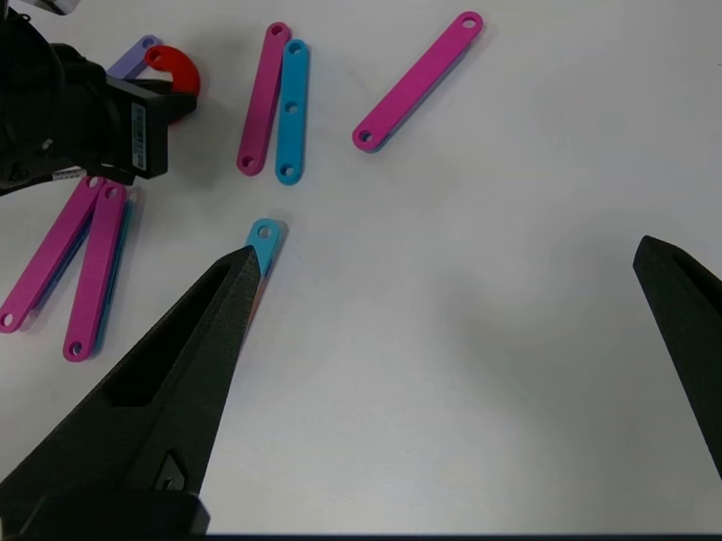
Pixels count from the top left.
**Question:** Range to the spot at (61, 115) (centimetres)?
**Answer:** Close to 26.9 cm.

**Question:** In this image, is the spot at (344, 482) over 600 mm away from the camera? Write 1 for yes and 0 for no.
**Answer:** 0

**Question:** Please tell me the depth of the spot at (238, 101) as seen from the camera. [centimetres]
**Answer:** It's about 38.5 cm away.

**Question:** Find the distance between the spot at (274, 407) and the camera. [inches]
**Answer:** 12.3 in from the camera.

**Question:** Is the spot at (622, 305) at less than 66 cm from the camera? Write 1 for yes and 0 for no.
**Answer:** 1

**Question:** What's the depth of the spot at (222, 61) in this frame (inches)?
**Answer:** About 15.7 in from the camera.

